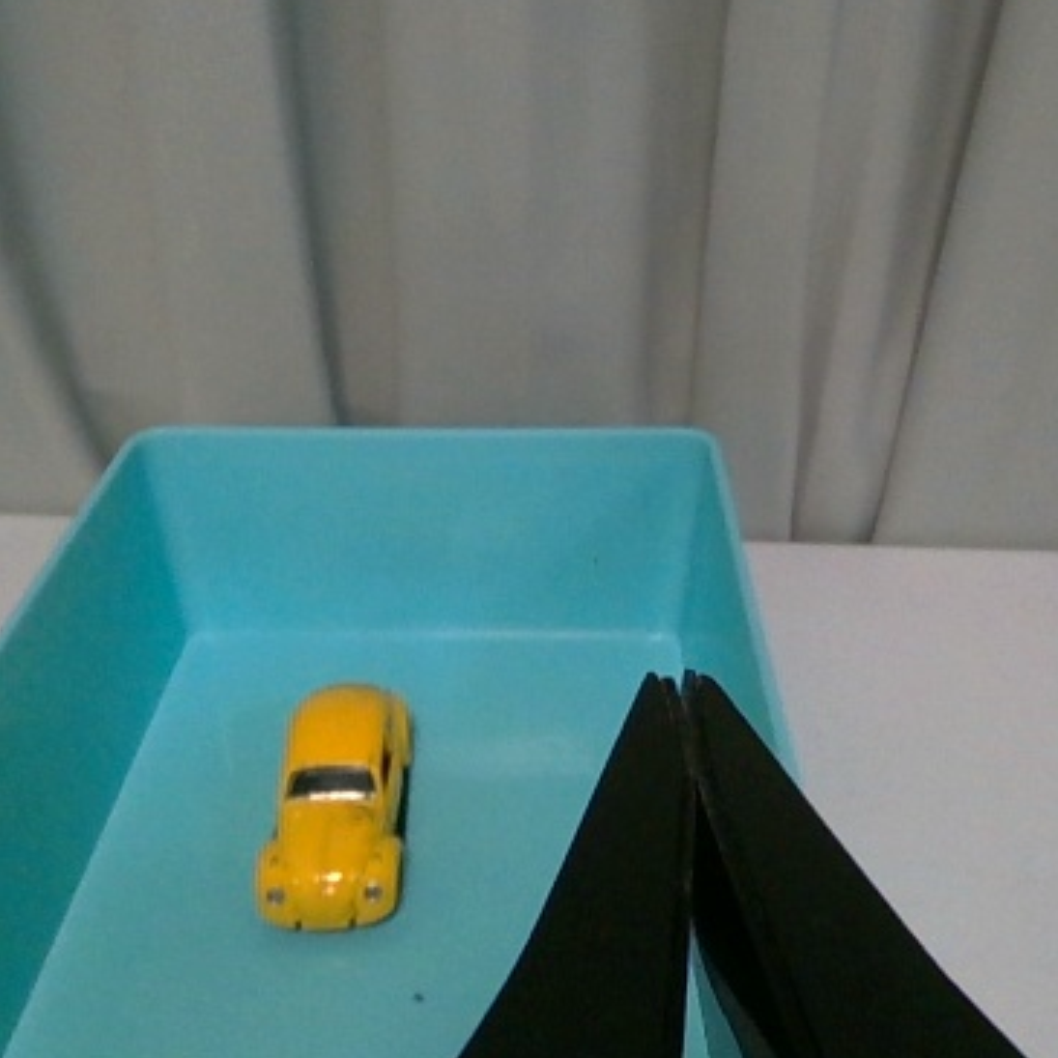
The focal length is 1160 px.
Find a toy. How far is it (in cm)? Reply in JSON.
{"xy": [331, 859], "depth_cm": 37.6}
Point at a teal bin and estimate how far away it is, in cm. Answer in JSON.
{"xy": [42, 943], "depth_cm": 37.1}
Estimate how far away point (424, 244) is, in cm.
50.2
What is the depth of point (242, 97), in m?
0.469
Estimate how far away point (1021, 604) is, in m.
0.551
